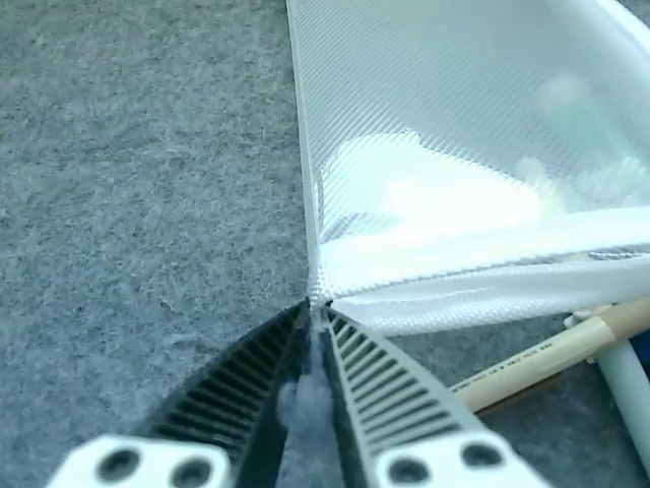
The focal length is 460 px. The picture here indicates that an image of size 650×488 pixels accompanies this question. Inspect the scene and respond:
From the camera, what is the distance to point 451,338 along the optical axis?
0.184 m

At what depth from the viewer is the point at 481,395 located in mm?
165

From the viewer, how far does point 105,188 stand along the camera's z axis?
0.242m

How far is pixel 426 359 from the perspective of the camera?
18.1 cm

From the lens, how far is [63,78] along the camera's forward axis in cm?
27.8

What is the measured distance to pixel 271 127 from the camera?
0.241 metres

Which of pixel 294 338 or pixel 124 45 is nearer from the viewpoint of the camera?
pixel 294 338

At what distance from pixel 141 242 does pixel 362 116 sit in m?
0.123

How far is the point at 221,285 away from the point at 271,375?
0.111m

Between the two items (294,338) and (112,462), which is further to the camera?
(294,338)

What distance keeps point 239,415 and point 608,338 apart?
13.6cm

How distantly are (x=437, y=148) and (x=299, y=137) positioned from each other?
0.070 m

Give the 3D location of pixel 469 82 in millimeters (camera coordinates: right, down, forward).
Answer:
(68, -78, 219)

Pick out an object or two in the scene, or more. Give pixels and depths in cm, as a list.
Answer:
- pouch (436,133): 20.9 cm

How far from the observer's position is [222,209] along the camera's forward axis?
0.735 ft

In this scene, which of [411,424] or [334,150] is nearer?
[411,424]

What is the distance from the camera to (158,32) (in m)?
0.282

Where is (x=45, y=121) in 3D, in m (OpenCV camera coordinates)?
(-0.163, -0.073, 0.267)
